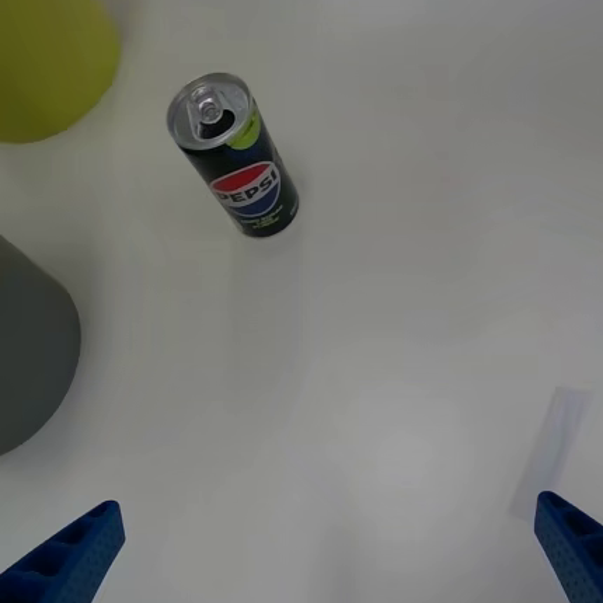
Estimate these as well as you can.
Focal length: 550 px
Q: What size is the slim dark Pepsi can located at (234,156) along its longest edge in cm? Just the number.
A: 11.0
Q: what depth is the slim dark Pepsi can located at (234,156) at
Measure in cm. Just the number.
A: 31.5
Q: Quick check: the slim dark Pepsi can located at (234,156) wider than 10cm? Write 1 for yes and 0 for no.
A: 0
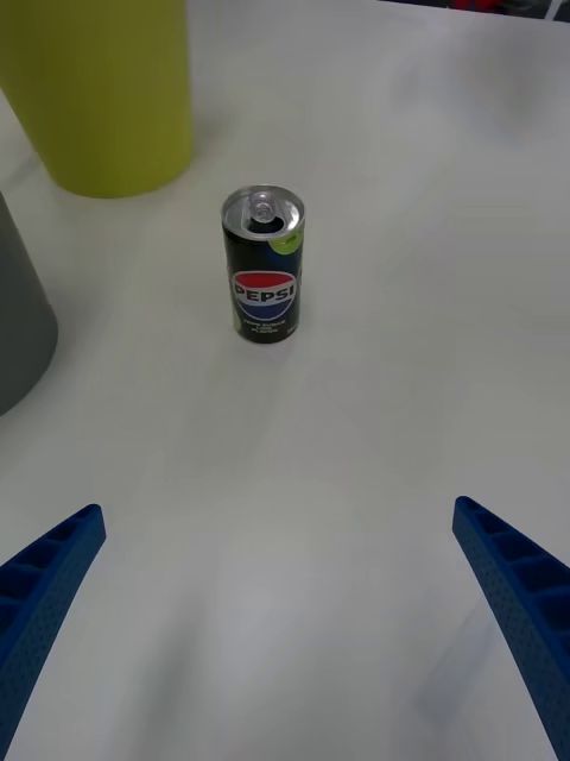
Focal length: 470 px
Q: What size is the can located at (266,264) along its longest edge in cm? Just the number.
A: 11.3
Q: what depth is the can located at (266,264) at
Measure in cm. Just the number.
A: 29.0
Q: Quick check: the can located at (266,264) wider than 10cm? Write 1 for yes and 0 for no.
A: 0
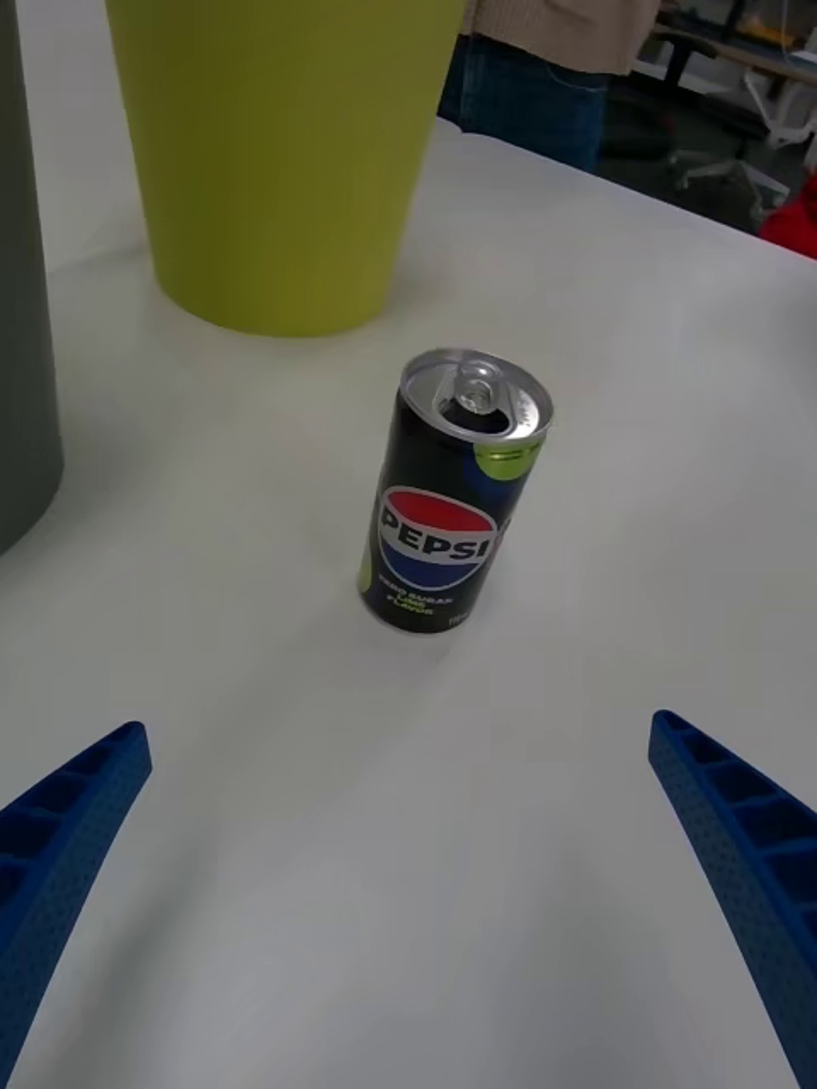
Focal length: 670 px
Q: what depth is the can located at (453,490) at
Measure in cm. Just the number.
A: 21.9
